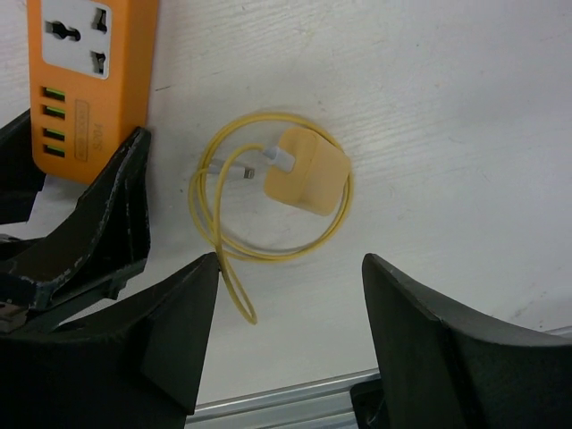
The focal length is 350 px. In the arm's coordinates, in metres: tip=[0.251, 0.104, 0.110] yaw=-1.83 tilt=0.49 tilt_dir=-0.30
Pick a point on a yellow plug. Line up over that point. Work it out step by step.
Yellow plug: pixel (310, 185)
Spot straight below the gripper: (288, 191)
Error right in the picture ≈ 0.011 m
Error up in the picture ≈ 0.020 m
Picture right, in the arm's axes = (cos(yaw), sin(yaw)) = (cos(-1.83), sin(-1.83)) = (-0.256, -0.967)
Picture up, in the arm's axes = (-sin(yaw), cos(yaw)) = (0.967, -0.256)
Move = error right * picture right + error up * picture up = 0.011 * (-0.256, -0.967) + 0.020 * (0.967, -0.256) = (0.017, -0.016) m
Target = tip + move = (0.251, 0.104) + (0.017, -0.016) = (0.268, 0.088) m
Distance to move = sqrt(0.017^2 + (-0.016)^2) = 0.023 m
Lined up already (within 0.02 m)? 0.023 >= 0.02, so no
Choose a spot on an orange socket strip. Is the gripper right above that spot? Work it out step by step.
Orange socket strip: pixel (90, 46)
Spot straight below the gripper: (288, 191)
Error right in the picture ≈ -0.097 m
Error up in the picture ≈ 0.088 m
Picture right, in the arm's axes = (cos(yaw), sin(yaw)) = (cos(-1.83), sin(-1.83)) = (-0.256, -0.967)
Picture up, in the arm's axes = (-sin(yaw), cos(yaw)) = (0.967, -0.256)
Move = error right * picture right + error up * picture up = -0.097 * (-0.256, -0.967) + 0.088 * (0.967, -0.256) = (0.110, 0.071) m
Target = tip + move = (0.251, 0.104) + (0.110, 0.071) = (0.361, 0.175) m
Distance to move = sqrt(0.110^2 + 0.071^2) = 0.131 m
Lined up (within 0.02 m)? 0.131 >= 0.02, so no
